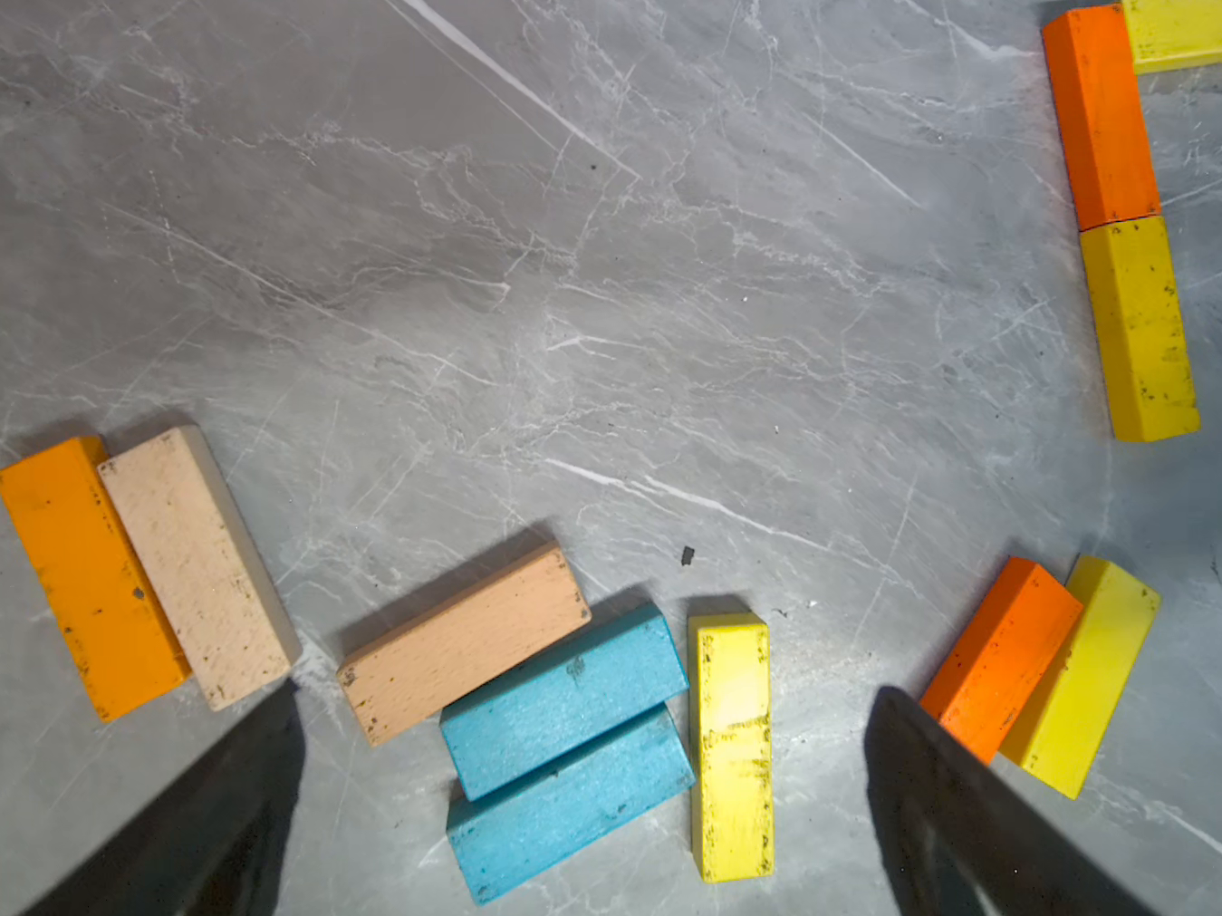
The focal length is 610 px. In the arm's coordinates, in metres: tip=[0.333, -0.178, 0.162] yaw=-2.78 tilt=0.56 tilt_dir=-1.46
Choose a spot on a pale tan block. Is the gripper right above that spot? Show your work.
Pale tan block: pixel (165, 484)
Where the gripper would land: (536, 552)
Offset right in the picture ≈ -0.127 m
Offset up in the picture ≈ 0.027 m
Picture right, in the arm's axes = (cos(yaw), sin(yaw)) = (cos(-2.78), sin(-2.78)) = (-0.935, -0.354)
Picture up, in the arm's axes = (-sin(yaw), cos(yaw)) = (0.354, -0.935)
Move = offset right · picture right + offset up · picture up = -0.127 · (-0.935, -0.354) + 0.027 · (0.354, -0.935) = (0.128, 0.020) m
Target = tip + move = (0.333, -0.178) + (0.128, 0.020) = (0.461, -0.158) m
Distance to move = √(0.128² + 0.020²) = 0.130 m
Lined up (within 0.02 m)? 0.130 ≥ 0.02, so no
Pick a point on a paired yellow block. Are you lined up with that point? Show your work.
Paired yellow block: pixel (732, 639)
Where the gripper would land: (536, 552)
Offset right in the picture ≈ 0.075 m
Offset up in the picture ≈ -0.033 m
Picture right, in the arm's axes = (cos(yaw), sin(yaw)) = (cos(-2.78), sin(-2.78)) = (-0.935, -0.354)
Picture up, in the arm's axes = (-sin(yaw), cos(yaw)) = (0.354, -0.935)
Move = offset right · picture right + offset up · picture up = 0.075 · (-0.935, -0.354) + (-0.033) · (0.354, -0.935) = (-0.082, 0.004) m
Target = tip + move = (0.333, -0.178) + (-0.082, 0.004) = (0.251, -0.174) m
Distance to move = √((-0.082)² + 0.004²) = 0.082 m
Lined up (within 0.02 m)? 0.082 ≥ 0.02, so no
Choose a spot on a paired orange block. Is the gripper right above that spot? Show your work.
Paired orange block: pixel (1022, 623)
Where the gripper would land: (536, 552)
Offset right in the picture ≈ 0.202 m
Offset up in the picture ≈ -0.034 m
Picture right, in the arm's axes = (cos(yaw), sin(yaw)) = (cos(-2.78), sin(-2.78)) = (-0.935, -0.354)
Picture up, in the arm's axes = (-sin(yaw), cos(yaw)) = (0.354, -0.935)
Move = offset right · picture right + offset up · picture up = 0.202 · (-0.935, -0.354) + (-0.034) · (0.354, -0.935) = (-0.201, -0.040) m
Target = tip + move = (0.333, -0.178) + (-0.201, -0.040) = (0.132, -0.218) m
Distance to move = √((-0.201)² + (-0.040)²) = 0.205 m
Lined up (within 0.02 m)? 0.205 ≥ 0.02, so no
